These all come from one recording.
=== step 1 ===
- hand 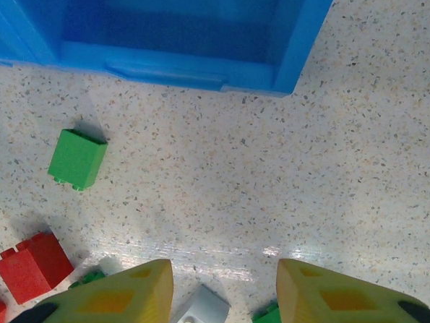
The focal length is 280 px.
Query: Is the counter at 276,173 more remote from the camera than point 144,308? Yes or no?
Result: yes
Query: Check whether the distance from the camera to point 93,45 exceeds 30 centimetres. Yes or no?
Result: no
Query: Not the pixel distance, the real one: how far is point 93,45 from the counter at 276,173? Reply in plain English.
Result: That's roughly 15.6 centimetres.
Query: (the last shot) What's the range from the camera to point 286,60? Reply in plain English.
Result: Looks like 14.4 centimetres.
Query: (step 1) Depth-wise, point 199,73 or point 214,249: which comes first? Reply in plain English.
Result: Point 199,73 is closest.
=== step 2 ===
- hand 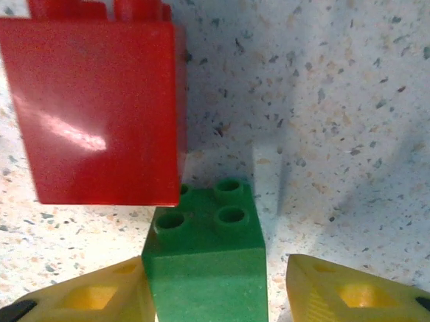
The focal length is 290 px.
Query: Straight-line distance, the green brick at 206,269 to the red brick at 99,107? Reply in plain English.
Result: approx 4.8 centimetres
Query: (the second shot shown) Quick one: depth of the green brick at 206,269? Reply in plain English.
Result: Depth: 7.6 centimetres.
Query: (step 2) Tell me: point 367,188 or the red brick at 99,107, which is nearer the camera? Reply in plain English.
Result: The red brick at 99,107 is closer.
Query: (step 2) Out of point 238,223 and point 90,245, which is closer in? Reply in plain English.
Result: Looks like point 238,223.
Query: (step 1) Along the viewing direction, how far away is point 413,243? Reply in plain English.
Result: I'd estimate 22.9 centimetres.
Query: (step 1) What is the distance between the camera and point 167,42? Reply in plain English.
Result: Close to 21.6 centimetres.
